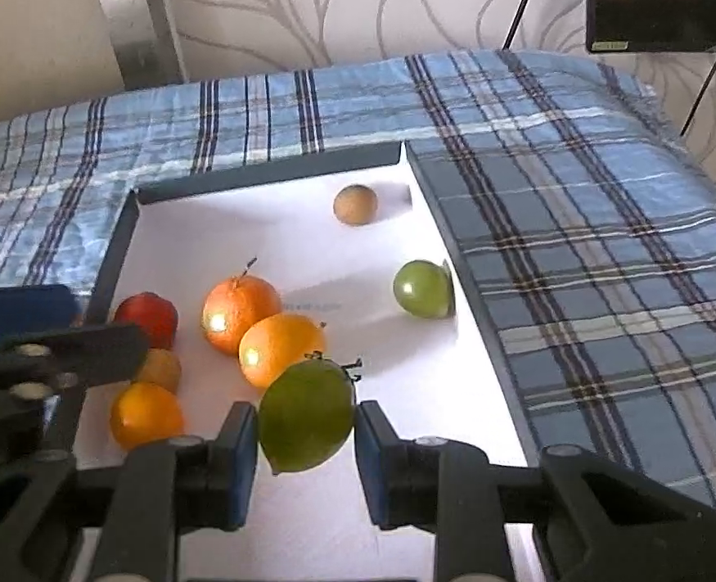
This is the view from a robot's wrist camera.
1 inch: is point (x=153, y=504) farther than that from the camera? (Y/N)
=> Y
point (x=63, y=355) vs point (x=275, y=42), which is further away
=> point (x=275, y=42)
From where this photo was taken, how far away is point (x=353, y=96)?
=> 19.7 inches
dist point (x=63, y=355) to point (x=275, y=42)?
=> 22.8 inches
